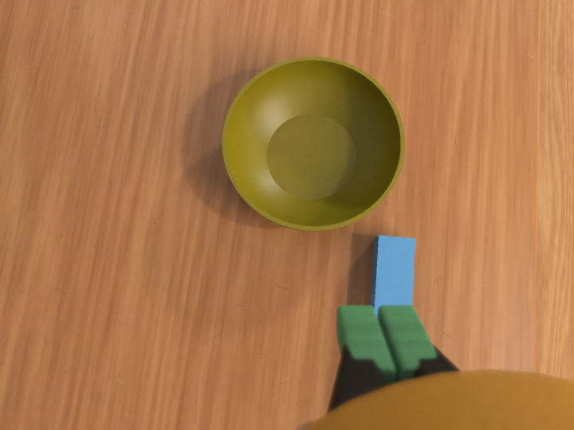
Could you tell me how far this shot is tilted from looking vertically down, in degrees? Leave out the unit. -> 11
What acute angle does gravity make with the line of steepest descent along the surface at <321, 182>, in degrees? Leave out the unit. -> 90
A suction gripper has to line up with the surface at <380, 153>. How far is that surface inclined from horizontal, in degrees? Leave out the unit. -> 45
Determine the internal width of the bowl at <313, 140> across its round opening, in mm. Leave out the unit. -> 105
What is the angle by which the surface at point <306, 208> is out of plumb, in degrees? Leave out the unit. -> 56
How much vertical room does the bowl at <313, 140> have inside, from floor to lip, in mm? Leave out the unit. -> 30
